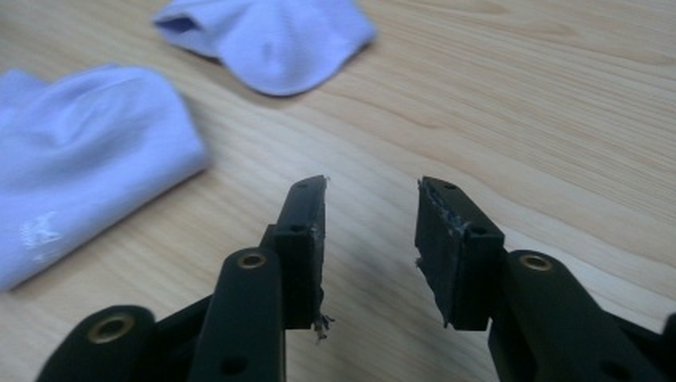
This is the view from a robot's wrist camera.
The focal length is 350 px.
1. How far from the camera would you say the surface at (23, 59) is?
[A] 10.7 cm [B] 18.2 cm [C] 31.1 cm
[B]
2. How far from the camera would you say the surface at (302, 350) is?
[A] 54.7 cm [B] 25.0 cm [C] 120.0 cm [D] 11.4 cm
[D]
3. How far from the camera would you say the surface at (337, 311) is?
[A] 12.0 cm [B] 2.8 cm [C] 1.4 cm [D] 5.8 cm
[A]
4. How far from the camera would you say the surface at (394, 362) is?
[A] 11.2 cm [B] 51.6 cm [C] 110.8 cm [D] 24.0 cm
[A]
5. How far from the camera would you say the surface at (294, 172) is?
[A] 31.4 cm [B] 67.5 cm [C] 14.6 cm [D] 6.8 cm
[C]
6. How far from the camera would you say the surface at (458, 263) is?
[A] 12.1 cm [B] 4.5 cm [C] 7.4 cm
[C]
